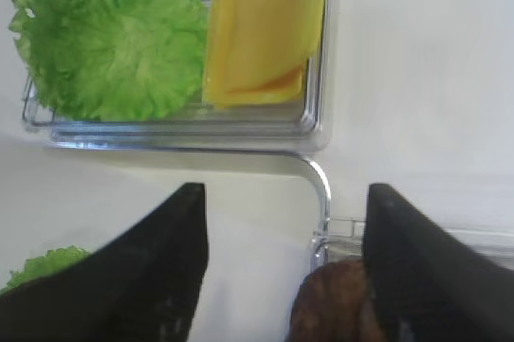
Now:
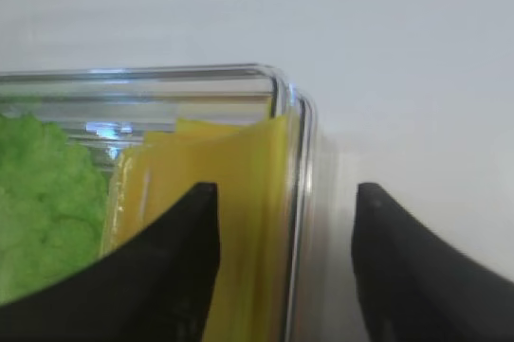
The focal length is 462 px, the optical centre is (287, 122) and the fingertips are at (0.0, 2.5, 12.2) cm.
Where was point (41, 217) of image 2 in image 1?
[165, 31]
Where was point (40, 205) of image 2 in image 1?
[163, 25]
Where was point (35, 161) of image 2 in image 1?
[159, 1]
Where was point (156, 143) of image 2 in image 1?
out of view
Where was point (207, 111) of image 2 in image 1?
out of view
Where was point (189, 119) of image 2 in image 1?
out of view
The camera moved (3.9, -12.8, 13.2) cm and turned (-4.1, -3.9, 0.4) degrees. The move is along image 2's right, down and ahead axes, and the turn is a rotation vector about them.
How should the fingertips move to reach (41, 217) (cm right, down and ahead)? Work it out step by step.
Match in image 1: (165, 31)
Lens distortion: small
Without the rotation = (165, 31) rotated by (4.1, 3.9, -0.4) degrees = (196, -1)
Parallax in y = -1 - 217 = -218 px
Pixels from centre = -1 - 122 = -123 px
Depth = (focal length · move down - pixels from centre · move ahead) / parallax = (462 · (-12.8) - (-123) · 13.2) / (-218) = (-5913.6 - (-1623.6)) / (-218) = -4290 / (-218) = 19.7 cm
Right of the camera = (x - centre x) · depth / focal length = (41 - 287) · 19.7 / 462 = -10.5 cm
Down from the camera = (y - centre y) · depth / focal length = (217 - 122) · 19.7 / 462 = 4.1 cm
Offset = (right, down, depth) - fingertips = (-10.5, 4.1, 19.7) - (0.0, 2.5, 12.2) = (-10.5, 1.6, 7.5) cm
Between the fingers? no
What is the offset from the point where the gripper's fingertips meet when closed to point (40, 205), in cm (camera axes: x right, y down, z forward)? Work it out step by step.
Match in image 1: (163, 25)
Lens distortion: small
Without the rotation = (163, 25) rotated by (4.1, 3.9, -0.4) degrees = (194, -7)
Parallax in y = -7 - 205 = -212 px
Pixels from centre = -7 - 122 = -129 px
Depth = (focal length · move down - pixels from centre · move ahead) / parallax = (462 · (-12.8) - (-129) · 13.2) / (-212) = (-5913.6 - (-1702.8)) / (-212) = -4210.8 / (-212) = 19.9 cm
Right of the camera ≈ -10.5 cm
Down from the camera ≈ 3.5 cm
Offset = (right, down, depth) - fingertips = (-10.5, 3.5, 19.9) - (0.0, 2.5, 12.2) = (-10.5, 1.0, 7.7) cm
Between the fingers? no
